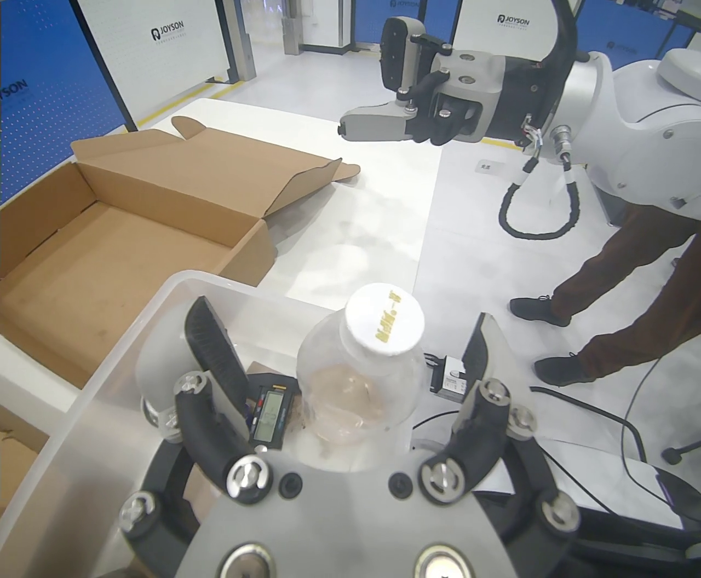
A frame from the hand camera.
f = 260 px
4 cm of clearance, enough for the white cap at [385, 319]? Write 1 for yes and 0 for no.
1
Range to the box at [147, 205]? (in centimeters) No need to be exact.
35 cm
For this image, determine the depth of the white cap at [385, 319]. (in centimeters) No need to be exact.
9 cm
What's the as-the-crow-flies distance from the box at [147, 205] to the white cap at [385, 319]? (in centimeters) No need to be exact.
41 cm
